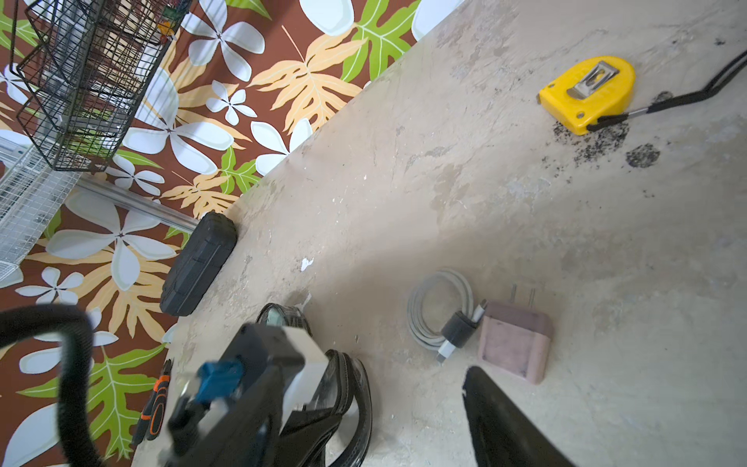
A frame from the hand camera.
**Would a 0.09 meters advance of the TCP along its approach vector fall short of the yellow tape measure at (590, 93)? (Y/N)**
Y

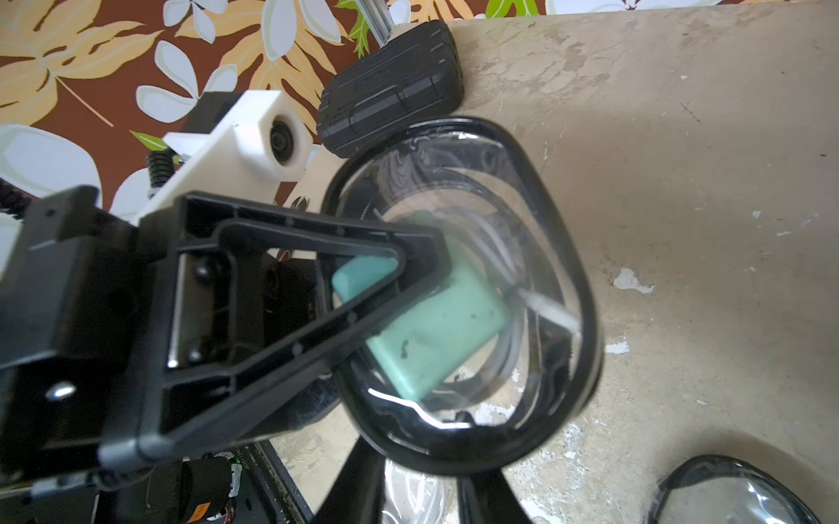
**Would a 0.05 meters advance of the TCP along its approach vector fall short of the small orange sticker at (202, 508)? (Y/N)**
Y

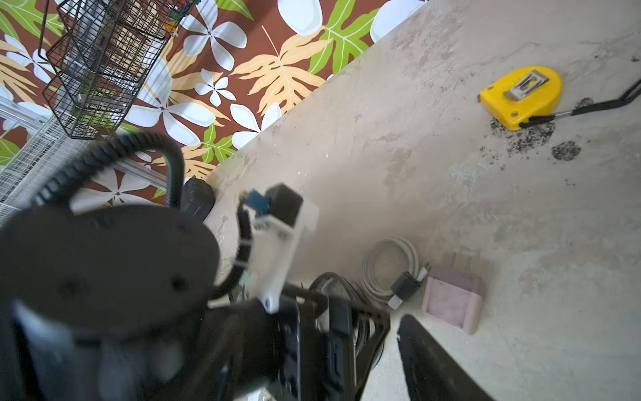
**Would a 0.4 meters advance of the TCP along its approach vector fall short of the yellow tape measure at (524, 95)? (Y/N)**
N

